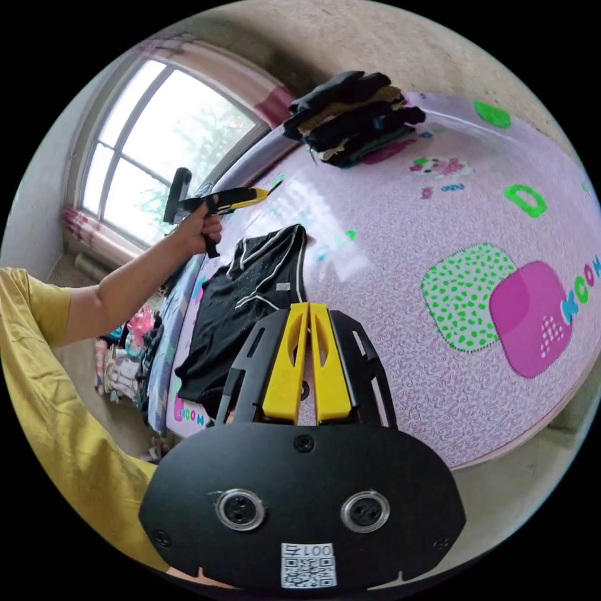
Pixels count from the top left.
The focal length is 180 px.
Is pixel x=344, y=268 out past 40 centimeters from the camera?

no

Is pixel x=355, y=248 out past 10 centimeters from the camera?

yes

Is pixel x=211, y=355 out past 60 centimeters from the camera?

no

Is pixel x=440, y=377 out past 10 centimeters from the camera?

yes

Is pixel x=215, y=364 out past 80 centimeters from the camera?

no

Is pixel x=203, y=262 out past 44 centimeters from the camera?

yes

